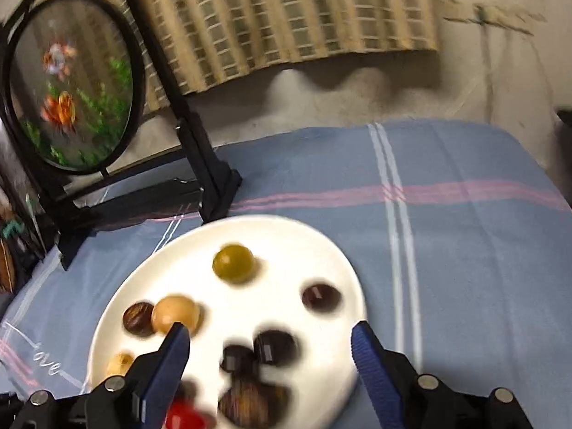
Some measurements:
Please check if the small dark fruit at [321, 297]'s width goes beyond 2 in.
no

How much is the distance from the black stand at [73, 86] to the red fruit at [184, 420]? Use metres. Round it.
roughly 0.42 m

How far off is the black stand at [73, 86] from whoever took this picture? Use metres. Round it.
The depth is 0.27 m.

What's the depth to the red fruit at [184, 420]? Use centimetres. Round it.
Maybe 16 cm.

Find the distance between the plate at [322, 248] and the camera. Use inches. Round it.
That's 10 in.

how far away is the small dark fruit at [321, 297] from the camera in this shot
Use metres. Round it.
Maybe 0.21 m.

